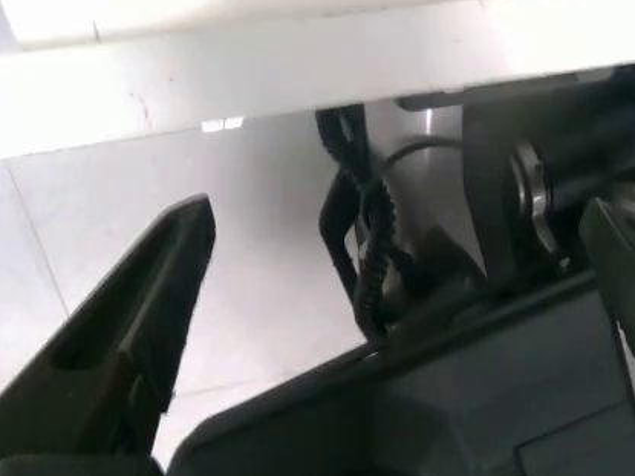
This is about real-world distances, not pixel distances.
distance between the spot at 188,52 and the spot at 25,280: 66.7 centimeters
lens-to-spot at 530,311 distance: 23.3 centimeters
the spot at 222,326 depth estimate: 75.7 centimeters
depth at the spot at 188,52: 11.0 centimeters
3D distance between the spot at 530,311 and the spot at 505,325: 1.4 centimeters
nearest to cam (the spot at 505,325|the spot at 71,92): The spot at 71,92
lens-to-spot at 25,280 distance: 67.0 centimeters
